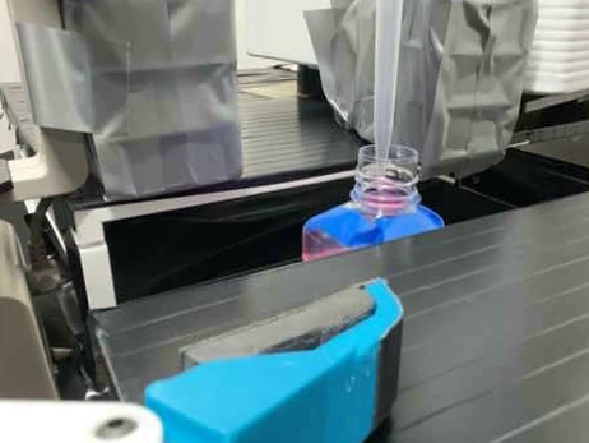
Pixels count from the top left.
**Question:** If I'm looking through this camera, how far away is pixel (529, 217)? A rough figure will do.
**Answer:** 0.31 m

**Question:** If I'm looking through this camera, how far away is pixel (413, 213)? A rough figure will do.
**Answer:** 0.31 m

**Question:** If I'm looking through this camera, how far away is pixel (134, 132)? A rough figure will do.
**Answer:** 0.32 m

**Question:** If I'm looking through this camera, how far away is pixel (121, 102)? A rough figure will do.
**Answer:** 0.31 m

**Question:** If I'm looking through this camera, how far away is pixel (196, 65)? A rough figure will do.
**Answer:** 0.32 m

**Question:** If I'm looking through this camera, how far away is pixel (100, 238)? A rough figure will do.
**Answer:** 0.33 m

